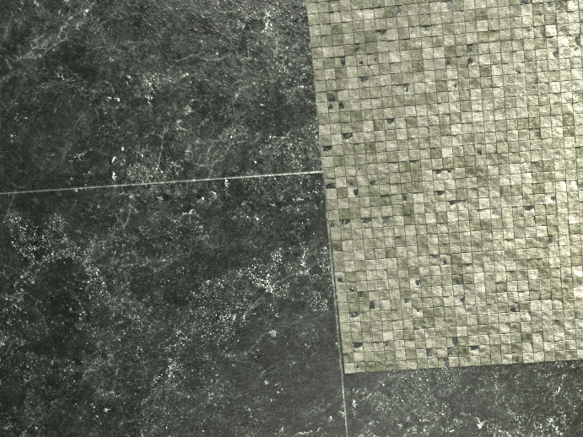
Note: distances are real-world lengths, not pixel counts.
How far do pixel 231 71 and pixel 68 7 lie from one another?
1.09ft

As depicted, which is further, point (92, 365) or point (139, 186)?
point (92, 365)

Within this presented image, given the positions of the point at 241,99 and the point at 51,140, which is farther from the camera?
the point at 51,140

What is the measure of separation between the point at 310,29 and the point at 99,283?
0.66 meters

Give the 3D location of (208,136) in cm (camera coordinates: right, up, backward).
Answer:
(-16, 16, -143)

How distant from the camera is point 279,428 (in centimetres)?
152

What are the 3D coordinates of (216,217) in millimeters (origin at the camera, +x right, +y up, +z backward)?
(-143, 4, -1461)

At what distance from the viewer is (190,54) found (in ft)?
4.62

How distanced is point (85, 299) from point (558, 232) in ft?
3.08

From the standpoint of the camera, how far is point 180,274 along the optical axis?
1499 mm

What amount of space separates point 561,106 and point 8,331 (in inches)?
46.5

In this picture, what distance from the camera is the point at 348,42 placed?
134 centimetres

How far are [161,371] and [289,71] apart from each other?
2.15 ft

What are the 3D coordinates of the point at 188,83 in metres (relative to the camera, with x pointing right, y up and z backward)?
(-0.19, 0.26, -1.42)

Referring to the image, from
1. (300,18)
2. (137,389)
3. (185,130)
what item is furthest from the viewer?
(137,389)

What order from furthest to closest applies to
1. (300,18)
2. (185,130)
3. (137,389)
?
1. (137,389)
2. (185,130)
3. (300,18)

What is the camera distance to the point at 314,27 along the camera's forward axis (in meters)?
1.35

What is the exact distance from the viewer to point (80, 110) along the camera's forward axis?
1.47 metres

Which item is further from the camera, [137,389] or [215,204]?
[137,389]

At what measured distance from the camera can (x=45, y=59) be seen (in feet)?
4.81

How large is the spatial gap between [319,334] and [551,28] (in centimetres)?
73

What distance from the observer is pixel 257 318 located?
4.87 ft

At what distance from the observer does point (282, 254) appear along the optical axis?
145cm
